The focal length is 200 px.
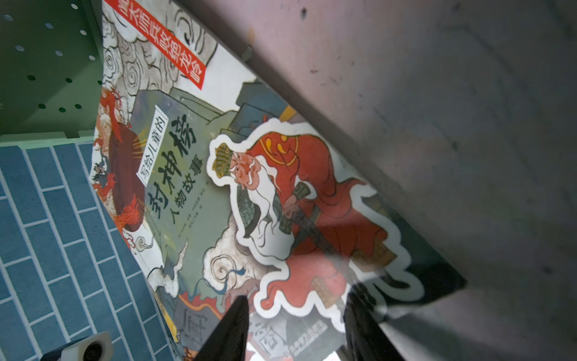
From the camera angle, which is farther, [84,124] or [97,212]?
[97,212]

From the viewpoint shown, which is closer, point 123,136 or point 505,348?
point 505,348

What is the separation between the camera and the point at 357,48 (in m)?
0.070

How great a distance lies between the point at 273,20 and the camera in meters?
0.088

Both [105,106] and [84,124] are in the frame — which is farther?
[84,124]

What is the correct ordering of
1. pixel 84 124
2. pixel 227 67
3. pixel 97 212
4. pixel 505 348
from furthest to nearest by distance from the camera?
pixel 97 212 > pixel 84 124 > pixel 227 67 > pixel 505 348

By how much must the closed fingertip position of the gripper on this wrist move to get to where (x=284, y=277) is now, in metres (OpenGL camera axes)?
(-0.003, 0.009, -0.007)

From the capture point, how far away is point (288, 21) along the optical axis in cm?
8.3

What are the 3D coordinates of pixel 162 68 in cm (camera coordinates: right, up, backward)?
(-7.7, 6.6, -12.0)

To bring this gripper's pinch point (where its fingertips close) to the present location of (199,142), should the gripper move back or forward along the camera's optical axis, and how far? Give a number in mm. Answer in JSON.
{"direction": "forward", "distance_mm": 23}

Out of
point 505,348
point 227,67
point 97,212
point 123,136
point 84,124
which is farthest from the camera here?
point 97,212

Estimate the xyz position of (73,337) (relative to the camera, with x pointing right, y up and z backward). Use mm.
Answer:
(-503, -319, -462)

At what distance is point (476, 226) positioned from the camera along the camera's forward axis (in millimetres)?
61

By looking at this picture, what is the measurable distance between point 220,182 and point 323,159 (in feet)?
0.205

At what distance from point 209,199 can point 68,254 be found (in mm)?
607

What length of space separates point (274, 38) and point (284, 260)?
96mm

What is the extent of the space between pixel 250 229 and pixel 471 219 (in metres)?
0.090

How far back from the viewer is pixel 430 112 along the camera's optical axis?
0.061 metres

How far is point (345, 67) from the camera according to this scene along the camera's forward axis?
0.074 metres

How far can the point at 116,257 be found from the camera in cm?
52.9

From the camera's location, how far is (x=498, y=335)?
6.4 cm

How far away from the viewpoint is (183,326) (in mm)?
154

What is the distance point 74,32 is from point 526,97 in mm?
432

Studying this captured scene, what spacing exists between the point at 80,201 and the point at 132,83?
1.805 feet

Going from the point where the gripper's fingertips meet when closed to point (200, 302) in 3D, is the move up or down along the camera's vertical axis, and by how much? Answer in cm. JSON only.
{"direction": "down", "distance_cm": 2.3}

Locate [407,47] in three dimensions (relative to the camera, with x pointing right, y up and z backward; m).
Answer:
(0.034, 0.040, -0.061)

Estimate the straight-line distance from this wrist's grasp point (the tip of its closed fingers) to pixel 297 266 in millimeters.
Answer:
16
